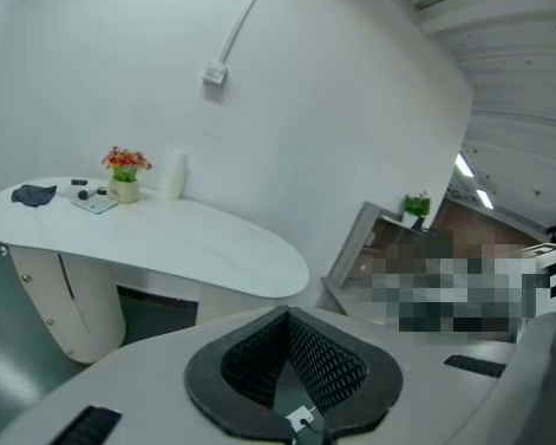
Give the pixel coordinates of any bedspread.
Not in the image.
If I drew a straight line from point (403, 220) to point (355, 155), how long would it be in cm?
About 59.8 cm.
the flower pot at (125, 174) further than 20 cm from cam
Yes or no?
Yes.
